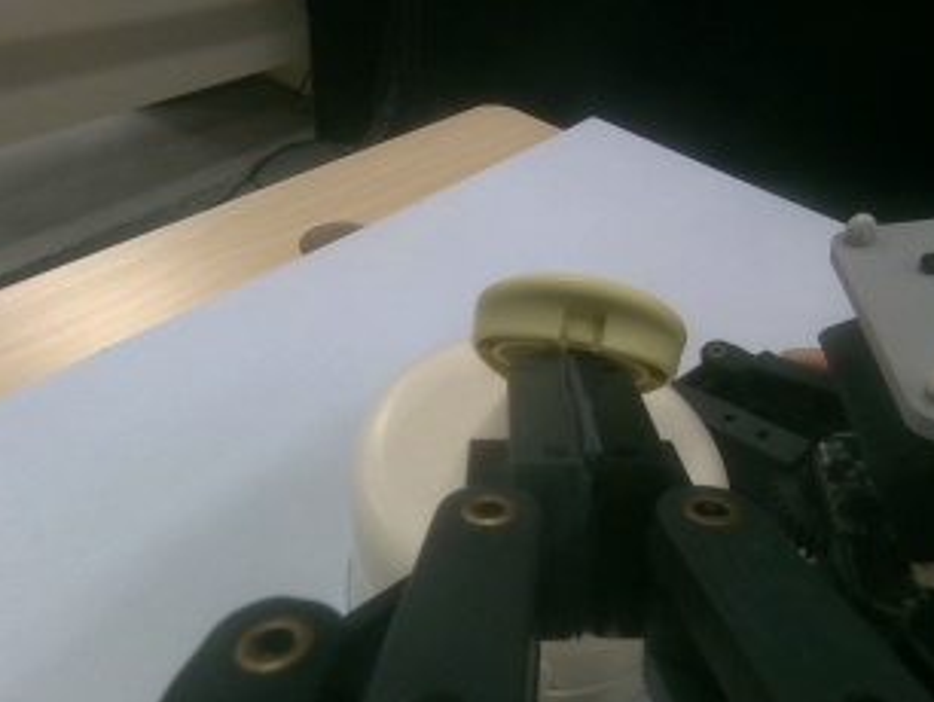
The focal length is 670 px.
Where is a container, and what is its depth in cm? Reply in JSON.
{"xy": [422, 441], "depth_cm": 13.0}
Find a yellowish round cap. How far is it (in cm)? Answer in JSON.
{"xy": [578, 318], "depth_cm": 10.4}
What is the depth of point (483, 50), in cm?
104.7
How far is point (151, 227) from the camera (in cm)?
150.1
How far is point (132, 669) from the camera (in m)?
0.20
